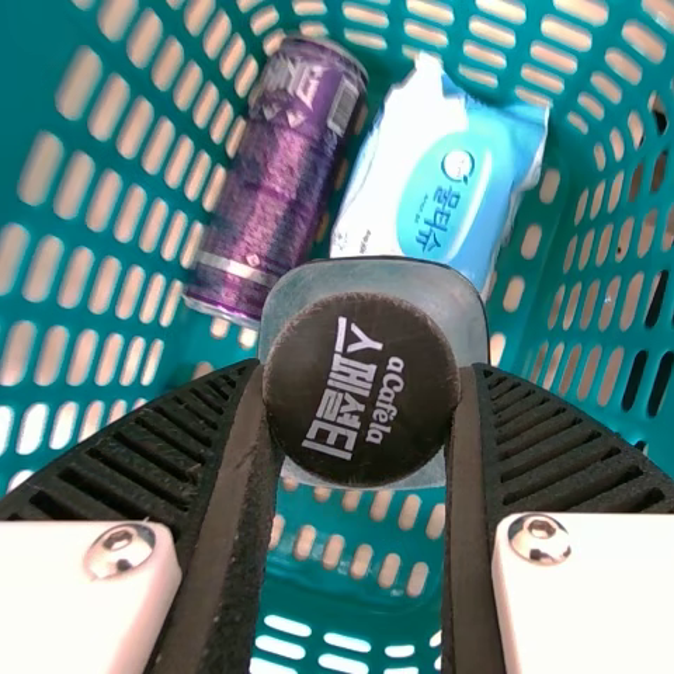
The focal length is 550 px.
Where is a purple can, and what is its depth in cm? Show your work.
Position in the image: (306, 98)
Edges: (231, 320), (326, 41)
Size in the image = sqrt((326 - 231)^2 + (320 - 41)^2) = 295 px
Real size ≈ 15.3 cm
Distance = focal length * real size / size in the image = 550 * 15.3 / 295 = 28.5 cm
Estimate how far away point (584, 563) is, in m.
0.064
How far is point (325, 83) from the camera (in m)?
0.281
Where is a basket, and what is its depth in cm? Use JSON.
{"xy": [671, 294], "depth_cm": 20.7}
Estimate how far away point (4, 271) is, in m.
0.186
